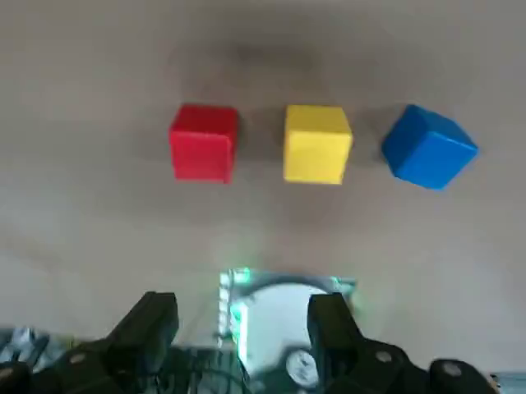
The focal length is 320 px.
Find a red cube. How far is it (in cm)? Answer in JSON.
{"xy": [204, 142], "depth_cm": 24.9}
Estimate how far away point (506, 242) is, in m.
0.395
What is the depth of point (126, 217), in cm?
38.1
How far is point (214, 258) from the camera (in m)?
0.432
